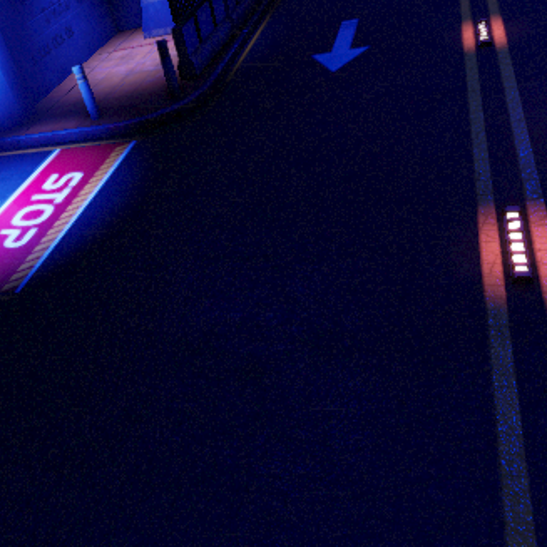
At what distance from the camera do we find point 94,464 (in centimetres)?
456

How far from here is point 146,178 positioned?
8793 millimetres

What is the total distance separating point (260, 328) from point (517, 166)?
3890mm

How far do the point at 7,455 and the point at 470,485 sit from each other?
4.04 metres

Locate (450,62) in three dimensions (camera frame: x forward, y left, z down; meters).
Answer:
(10.00, -2.89, -3.54)

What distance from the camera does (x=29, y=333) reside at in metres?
6.14

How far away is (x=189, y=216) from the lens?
7.61m

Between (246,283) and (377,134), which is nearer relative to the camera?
(246,283)

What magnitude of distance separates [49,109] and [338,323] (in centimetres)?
972

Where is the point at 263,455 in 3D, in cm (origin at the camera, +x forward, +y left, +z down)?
(444, 11, 154)

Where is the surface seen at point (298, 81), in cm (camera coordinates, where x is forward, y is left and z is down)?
(1075, -38, -365)

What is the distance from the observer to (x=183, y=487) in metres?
4.28

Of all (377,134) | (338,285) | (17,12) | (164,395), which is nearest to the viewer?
(164,395)

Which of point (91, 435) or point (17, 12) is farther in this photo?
point (17, 12)

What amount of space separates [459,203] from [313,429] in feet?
11.6

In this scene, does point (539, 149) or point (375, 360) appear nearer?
point (375, 360)

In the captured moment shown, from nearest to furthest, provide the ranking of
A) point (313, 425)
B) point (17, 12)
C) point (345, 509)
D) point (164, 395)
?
point (345, 509) → point (313, 425) → point (164, 395) → point (17, 12)

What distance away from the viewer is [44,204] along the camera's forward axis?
28.7 ft

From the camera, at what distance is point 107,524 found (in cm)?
410

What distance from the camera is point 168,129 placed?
1019cm

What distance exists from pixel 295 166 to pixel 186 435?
4.74m

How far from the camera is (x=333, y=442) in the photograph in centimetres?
446

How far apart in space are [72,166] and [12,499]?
6.87m
